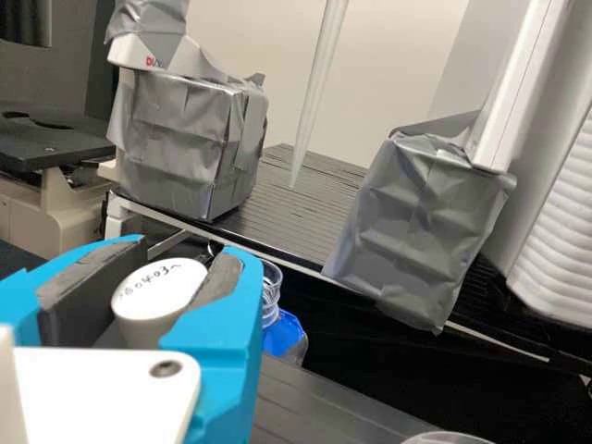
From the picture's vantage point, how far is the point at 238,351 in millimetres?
73

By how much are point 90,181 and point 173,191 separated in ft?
0.360

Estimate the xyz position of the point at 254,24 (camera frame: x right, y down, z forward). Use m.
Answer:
(-0.084, -0.409, 0.839)

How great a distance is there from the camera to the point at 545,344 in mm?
305

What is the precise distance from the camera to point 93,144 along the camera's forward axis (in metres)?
0.407

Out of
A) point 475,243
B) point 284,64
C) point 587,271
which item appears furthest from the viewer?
point 284,64

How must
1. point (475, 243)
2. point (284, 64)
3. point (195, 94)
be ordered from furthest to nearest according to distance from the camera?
point (284, 64) > point (195, 94) > point (475, 243)

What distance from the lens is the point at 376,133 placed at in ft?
2.639

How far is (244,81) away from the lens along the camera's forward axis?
39.9cm

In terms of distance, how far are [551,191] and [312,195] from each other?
30.4 centimetres

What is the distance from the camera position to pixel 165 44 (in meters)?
0.333

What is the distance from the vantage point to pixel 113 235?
0.386m

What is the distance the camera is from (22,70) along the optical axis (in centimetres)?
97.2

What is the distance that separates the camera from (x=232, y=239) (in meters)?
0.352

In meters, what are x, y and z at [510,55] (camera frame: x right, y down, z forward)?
(0.130, -0.101, 0.247)

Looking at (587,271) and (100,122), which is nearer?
(587,271)

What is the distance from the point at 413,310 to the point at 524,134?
15.6 cm

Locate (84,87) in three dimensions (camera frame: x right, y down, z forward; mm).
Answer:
(-574, -369, 1112)

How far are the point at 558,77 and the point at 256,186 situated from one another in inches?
12.78

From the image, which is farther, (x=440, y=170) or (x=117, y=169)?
(x=117, y=169)

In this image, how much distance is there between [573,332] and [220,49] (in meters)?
0.819

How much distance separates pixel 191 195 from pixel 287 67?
58.0 centimetres

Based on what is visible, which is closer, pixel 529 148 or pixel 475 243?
pixel 475 243
